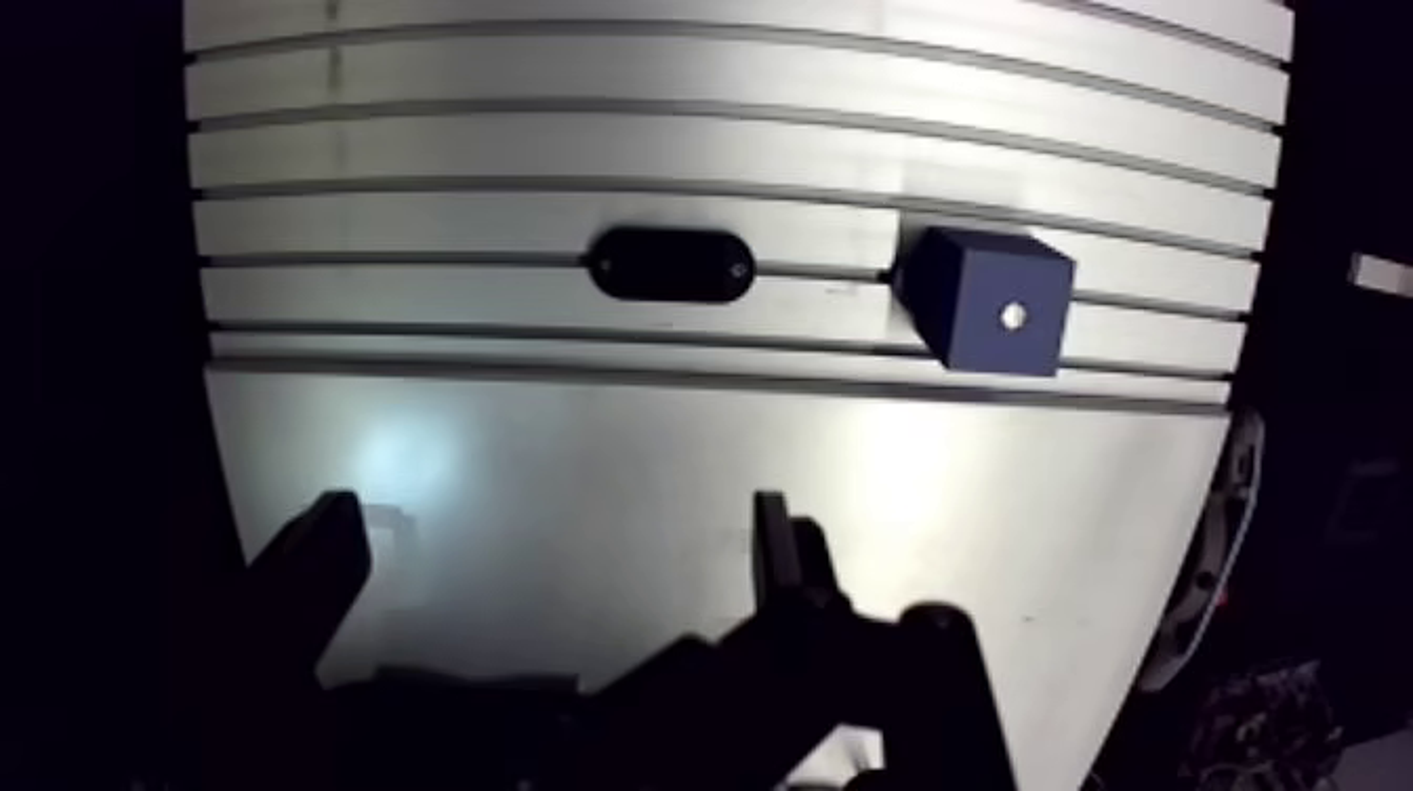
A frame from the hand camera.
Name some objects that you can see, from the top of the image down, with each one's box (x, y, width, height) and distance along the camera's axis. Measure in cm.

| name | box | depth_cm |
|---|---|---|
| dark blue cube | [894, 227, 180, 150] | 44.7 |
| black oval plate | [585, 227, 172, 76] | 49.3 |

